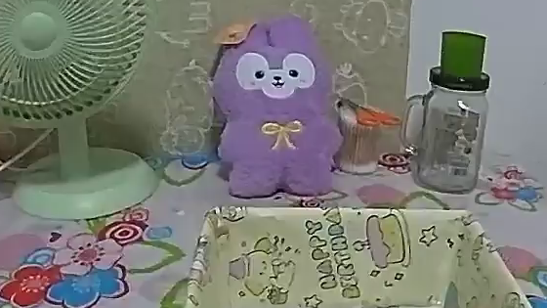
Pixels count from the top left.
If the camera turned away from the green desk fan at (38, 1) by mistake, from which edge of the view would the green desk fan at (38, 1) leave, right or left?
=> left
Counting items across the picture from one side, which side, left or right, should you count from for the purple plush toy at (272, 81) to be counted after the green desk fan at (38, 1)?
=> left
